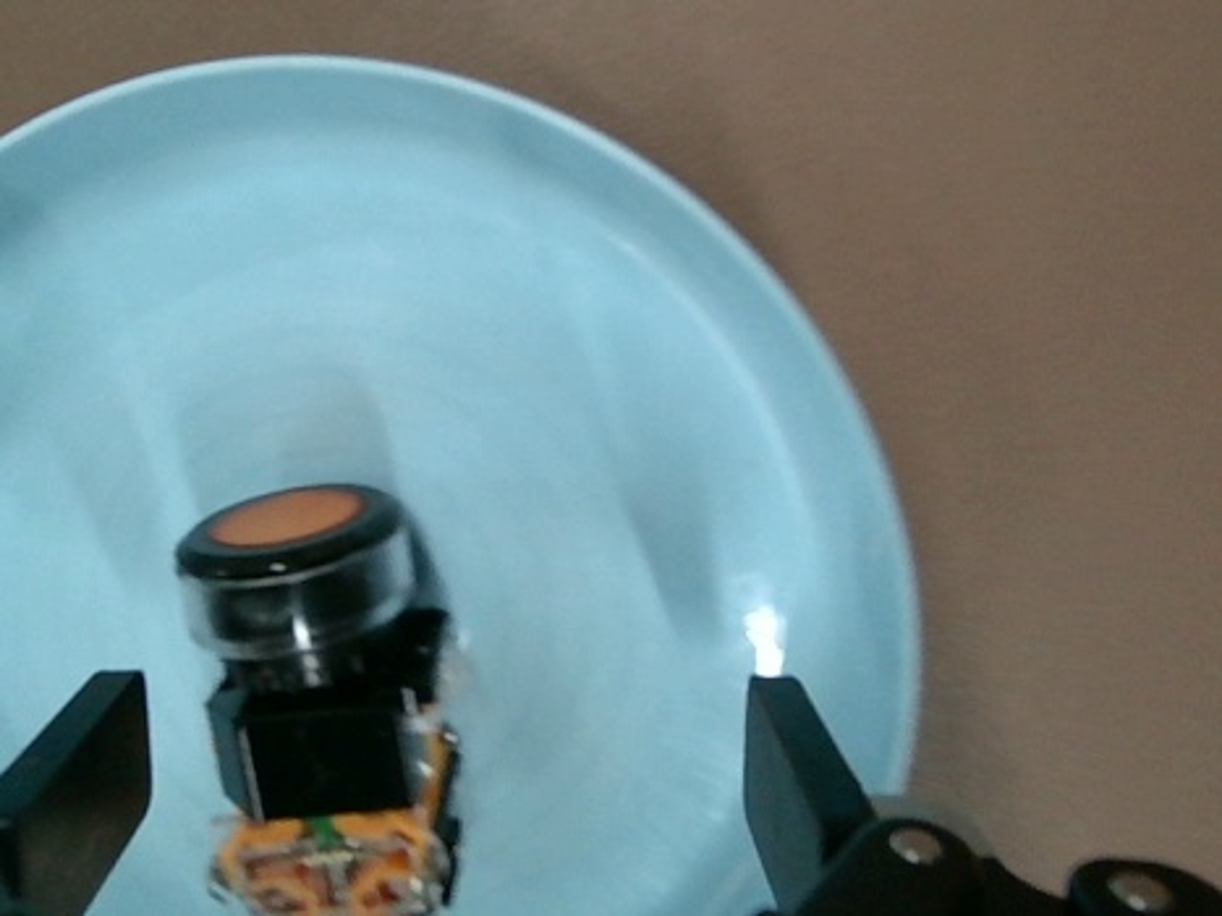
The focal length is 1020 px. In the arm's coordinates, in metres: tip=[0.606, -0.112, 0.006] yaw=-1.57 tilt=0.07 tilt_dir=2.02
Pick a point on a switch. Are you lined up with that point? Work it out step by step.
Switch: pixel (323, 713)
Spot straight below the gripper: (447, 729)
Error right in the image ~ -0.016 m
Error up in the image ~ 0.010 m
Image right, in the arm's axes = (cos(yaw), sin(yaw)) = (cos(-1.57), sin(-1.57)) = (0.001, -1.000)
Image up, in the arm's axes = (-sin(yaw), cos(yaw)) = (1.000, 0.001)
Move = error right * image right + error up * image up = -0.016 * (0.001, -1.000) + 0.010 * (1.000, 0.001) = (0.010, 0.016) m
New position = tip + move = (0.606, -0.112) + (0.010, 0.016) = (0.616, -0.096) m
Distance to move = sqrt(0.010**2 + 0.016**2) = 0.019 m
Lined up (within 0.02 m)? 0.019 < 0.02, so yes
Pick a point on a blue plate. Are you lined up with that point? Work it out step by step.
Blue plate: pixel (453, 286)
Spot straight below the gripper: (447, 729)
Error right in the image ~ 0.002 m
Error up in the image ~ 0.071 m
Image right, in the arm's axes = (cos(yaw), sin(yaw)) = (cos(-1.57), sin(-1.57)) = (0.001, -1.000)
Image up, in the arm's axes = (-sin(yaw), cos(yaw)) = (1.000, 0.001)
Move = error right * image right + error up * image up = 0.002 * (0.001, -1.000) + 0.071 * (1.000, 0.001) = (0.071, -0.002) m
New position = tip + move = (0.606, -0.112) + (0.071, -0.002) = (0.677, -0.114) m
Distance to move = sqrt(0.071**2 + (-0.002)**2) = 0.071 m
Lined up (within 0.02 m)? 0.071 >= 0.02, so no
